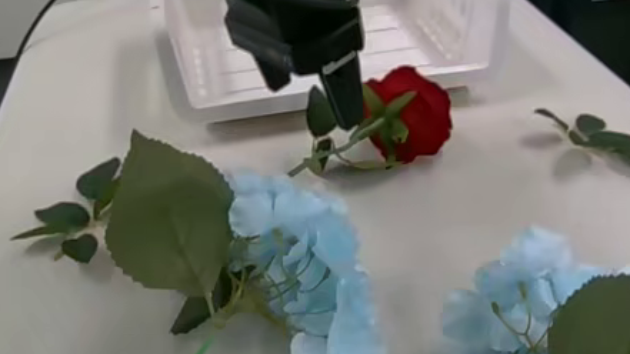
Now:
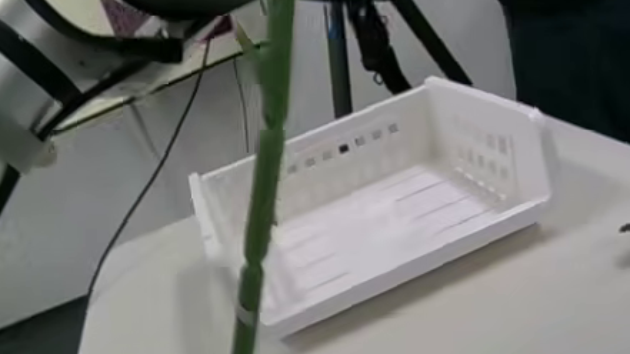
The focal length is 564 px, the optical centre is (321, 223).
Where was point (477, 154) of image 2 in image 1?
[440, 10]
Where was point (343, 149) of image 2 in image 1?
out of view
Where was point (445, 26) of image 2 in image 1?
out of view
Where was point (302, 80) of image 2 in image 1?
out of view
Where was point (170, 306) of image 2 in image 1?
[106, 72]
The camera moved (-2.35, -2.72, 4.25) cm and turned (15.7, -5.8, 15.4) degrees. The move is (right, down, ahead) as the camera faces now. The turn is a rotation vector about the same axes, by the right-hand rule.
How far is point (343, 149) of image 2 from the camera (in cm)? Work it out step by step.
Match in image 1: out of view, so can't triangulate
Estimated depth ~ 77.3 cm
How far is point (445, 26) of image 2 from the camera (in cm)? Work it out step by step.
Match in image 1: out of view, so can't triangulate
Estimated depth ~ 219.0 cm
